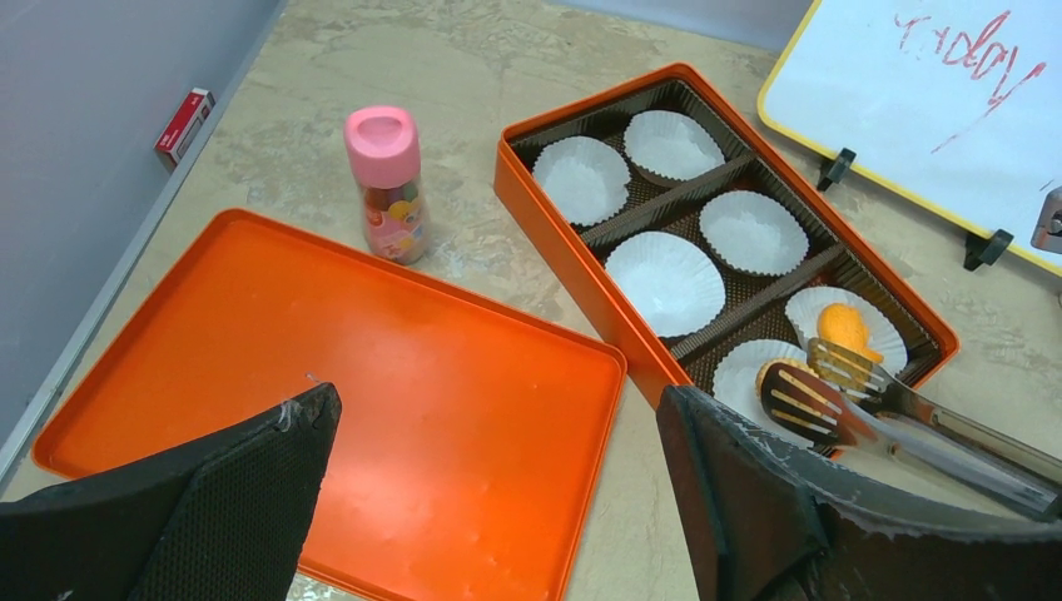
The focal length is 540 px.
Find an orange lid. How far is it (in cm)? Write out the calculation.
Pixel: (376, 363)
Edge pixels: (119, 333), (587, 509)
Size in the image = sqrt((587 - 119)^2 + (509 - 333)^2) = 500 px
Physical size: about 32.6 cm
Distance = focal length * physical size / size in the image = 540 * 32.6 / 500 = 35.2 cm
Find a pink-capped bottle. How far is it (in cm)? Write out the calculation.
Pixel: (388, 182)
Edge pixels: (360, 188), (418, 180)
Size in the image = sqrt((418 - 360)^2 + (188 - 180)^2) = 59 px
Physical size: about 3.5 cm
Distance = focal length * physical size / size in the image = 540 * 3.5 / 59 = 32.0 cm
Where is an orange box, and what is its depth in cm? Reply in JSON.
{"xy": [551, 251], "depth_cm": 40.9}
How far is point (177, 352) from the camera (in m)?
0.36
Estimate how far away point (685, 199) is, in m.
0.43
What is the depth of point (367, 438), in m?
0.35
